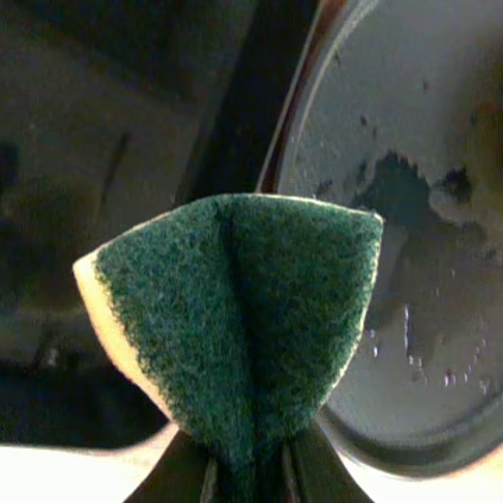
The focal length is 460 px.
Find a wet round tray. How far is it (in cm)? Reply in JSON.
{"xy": [391, 152], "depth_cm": 27.2}
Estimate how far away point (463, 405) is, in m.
0.358
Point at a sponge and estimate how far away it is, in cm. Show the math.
Position in the image: (227, 291)
Opposite edges: (181, 208), (328, 391)
Span in pixels = √((328 − 181)² + (391 − 208)²) = 235 px
Physical span ≈ 4.2 cm
Distance = focal length × physical span ÷ span in pixels = 460 × 4.2 ÷ 235 = 8.2 cm
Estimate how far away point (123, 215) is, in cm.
19.7
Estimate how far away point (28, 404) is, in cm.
17.5
